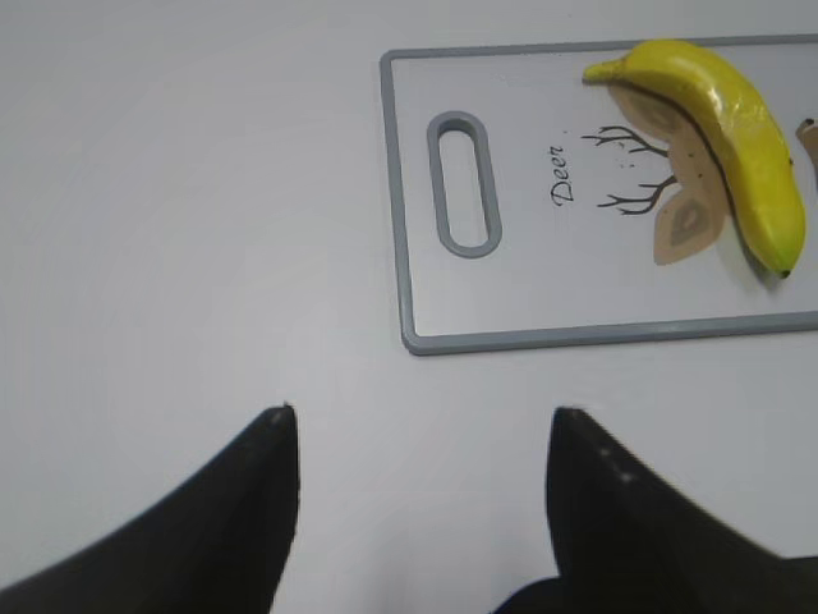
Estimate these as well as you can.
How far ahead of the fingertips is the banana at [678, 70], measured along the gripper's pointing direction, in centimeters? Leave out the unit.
33.4
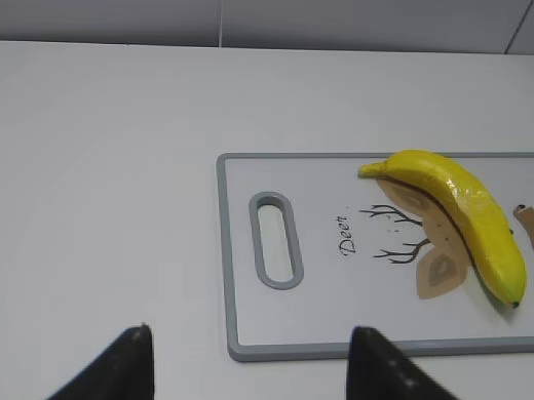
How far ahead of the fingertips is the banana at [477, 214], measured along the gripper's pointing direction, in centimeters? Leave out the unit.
31.5
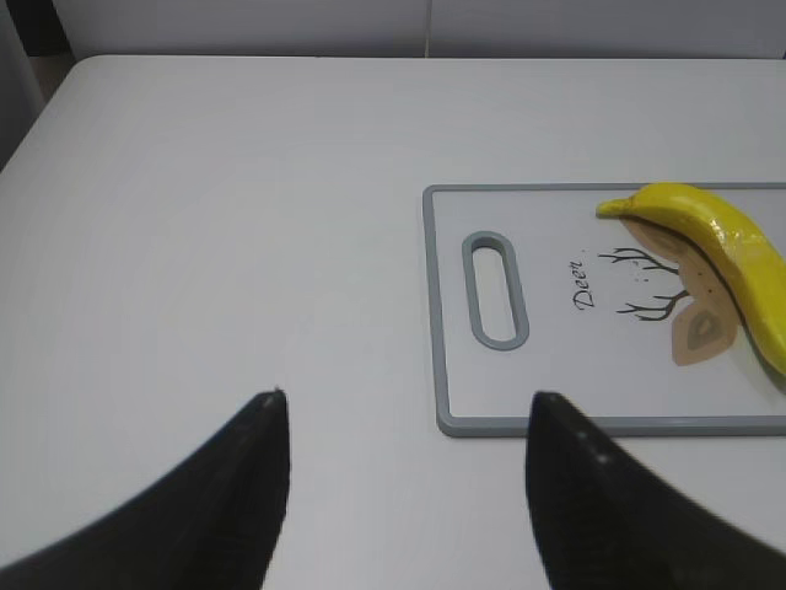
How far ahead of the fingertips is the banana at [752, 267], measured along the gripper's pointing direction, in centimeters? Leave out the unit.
29.4
